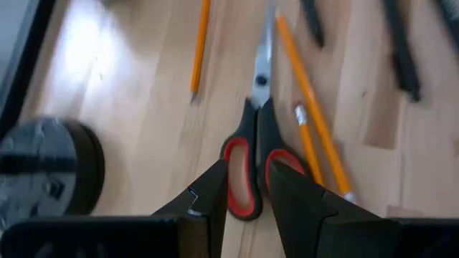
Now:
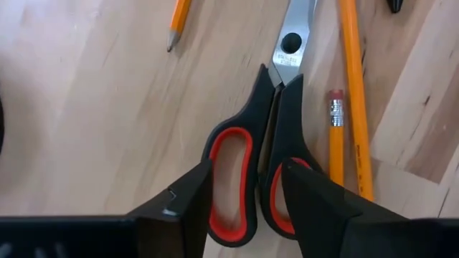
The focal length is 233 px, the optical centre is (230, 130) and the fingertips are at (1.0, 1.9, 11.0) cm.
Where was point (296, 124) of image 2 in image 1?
[274, 129]
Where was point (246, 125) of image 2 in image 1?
[241, 136]
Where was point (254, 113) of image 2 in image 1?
[246, 128]
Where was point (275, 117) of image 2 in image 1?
[260, 128]
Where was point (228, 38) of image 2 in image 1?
[224, 88]
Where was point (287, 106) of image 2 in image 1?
[265, 118]
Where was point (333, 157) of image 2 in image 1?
[306, 146]
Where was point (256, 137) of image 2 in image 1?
[250, 142]
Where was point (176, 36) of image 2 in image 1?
[194, 94]
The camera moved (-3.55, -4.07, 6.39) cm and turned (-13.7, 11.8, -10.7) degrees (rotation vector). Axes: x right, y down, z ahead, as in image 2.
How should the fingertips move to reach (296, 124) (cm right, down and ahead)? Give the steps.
Match in image 1: (274, 129)
Lens distortion: small
With the camera's turn undone = (274, 129) rotated by (13.7, -11.8, 10.7) degrees = (231, 77)
Parallax in x = 231 − 296 = -65 px
Pixels from centre = 231 − 230 = 1 px
Depth = (focal length × move right − pixels from centre × move ahead) / parallax = (233 × (-3.55) − 1 × 6.39) / (-65) = (-827.15 − 6.39) / (-65) = -833.54 / (-65) = 12.8 cm
Right of the camera = (x − centre x) × depth / focal length = (296 − 230) × 12.8 / 233 = 3.6 cm
Down from the camera = (y − centre y) × depth / focal length = (124 − 130) × 12.8 / 233 = -0.3 cm
From the fingertips = (right, down, depth) − fingertips = (3.6, -0.3, 12.8) − (1.0, 1.9, 11.0) = (2.6, -2.2, 1.8) cm
Between the fingers? no
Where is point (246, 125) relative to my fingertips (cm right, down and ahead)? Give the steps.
Match in image 1: (241, 136)
Lens distortion: small
With the camera's turn undone = (241, 136) rotated by (13.7, -11.8, 10.7) degrees = (196, 77)
Parallax in x = 196 − 246 = -50 px
Pixels from centre = 196 − 230 = -34 px
Depth = (focal length × move right − pixels from centre × move ahead) / parallax = (233 × (-3.55) − (-34) × 6.39) / (-50) = (-827.15 − (-217.26)) / (-50) = -609.89 / (-50) = 12.2 cm
Right of the camera = (x − centre x) × depth / focal length = (246 − 230) × 12.2 / 233 = 0.8 cm
Down from the camera = (y − centre y) × depth / focal length = (125 − 130) × 12.2 / 233 = -0.3 cm
From the fingertips = (right, down, depth) − fingertips = (0.8, -0.3, 12.2) − (1.0, 1.9, 11.0) = (-0.2, -2.2, 1.2) cm
Between the fingers? no
